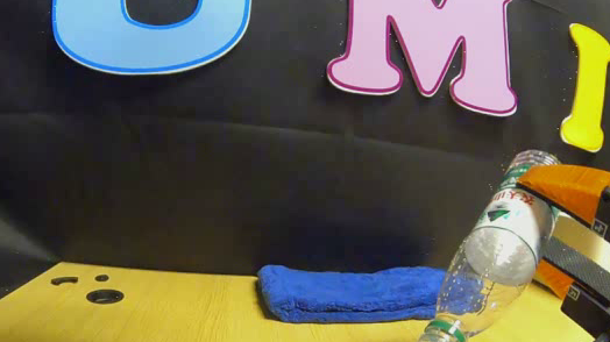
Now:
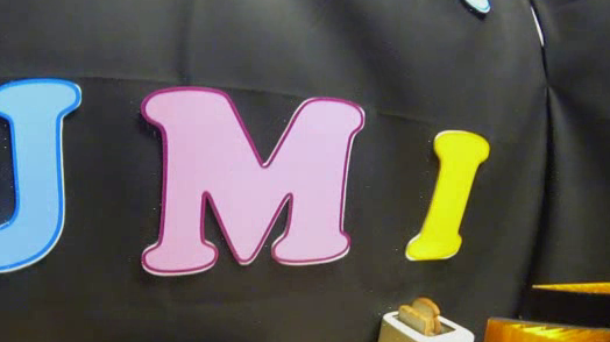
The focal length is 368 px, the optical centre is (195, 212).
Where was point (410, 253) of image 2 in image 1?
[564, 133]
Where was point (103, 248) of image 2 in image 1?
[279, 64]
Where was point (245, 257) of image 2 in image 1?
[427, 89]
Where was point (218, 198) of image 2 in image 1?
[401, 24]
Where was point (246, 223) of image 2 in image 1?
[426, 55]
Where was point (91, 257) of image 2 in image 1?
[264, 74]
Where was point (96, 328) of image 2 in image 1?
[260, 166]
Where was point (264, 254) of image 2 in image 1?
[444, 91]
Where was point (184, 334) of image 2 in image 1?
[359, 184]
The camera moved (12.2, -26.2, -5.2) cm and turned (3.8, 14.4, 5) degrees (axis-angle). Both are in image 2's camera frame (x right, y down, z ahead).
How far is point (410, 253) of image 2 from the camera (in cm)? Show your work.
In image 1: (564, 133)
Lens distortion: too large to triangulate
Estimated depth ≈ 59.4 cm
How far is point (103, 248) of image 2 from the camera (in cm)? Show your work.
In image 1: (279, 64)
Lens distortion: too large to triangulate
Estimated depth ≈ 52.9 cm
